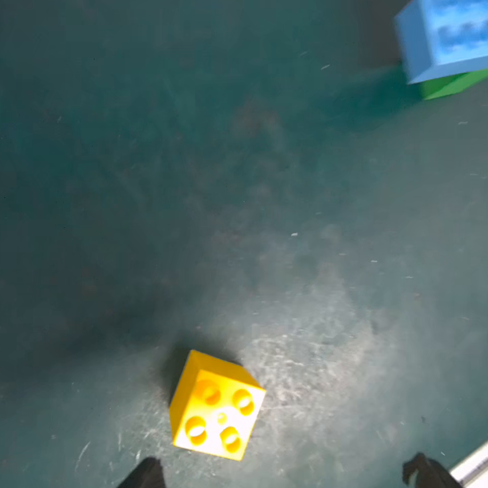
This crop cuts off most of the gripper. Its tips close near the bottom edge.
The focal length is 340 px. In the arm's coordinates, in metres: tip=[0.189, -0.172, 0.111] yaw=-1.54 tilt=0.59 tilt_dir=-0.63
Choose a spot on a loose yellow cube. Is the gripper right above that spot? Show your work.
Loose yellow cube: at (217, 406)
Spot straight below the gripper: (239, 414)
Gap right in the picture ≈ -0.009 m
Gap up in the picture ≈ 0.004 m
Picture right, in the arm's axes = (cos(yaw), sin(yaw)) = (cos(-1.54), sin(-1.54)) = (0.031, -1.000)
Picture up, in the arm's axes = (-sin(yaw), cos(yaw)) = (1.000, 0.031)
Move = gap right * picture right + gap up * picture up = -0.009 * (0.031, -1.000) + 0.004 * (1.000, 0.031) = (0.004, 0.009) m
Goal = tip + move = (0.189, -0.172) + (0.004, 0.009) = (0.193, -0.163) m
Length of the move = sqrt(0.004^2 + 0.009^2) = 0.010 m
Lined up (within 0.02 m)? 0.010 < 0.02, so yes
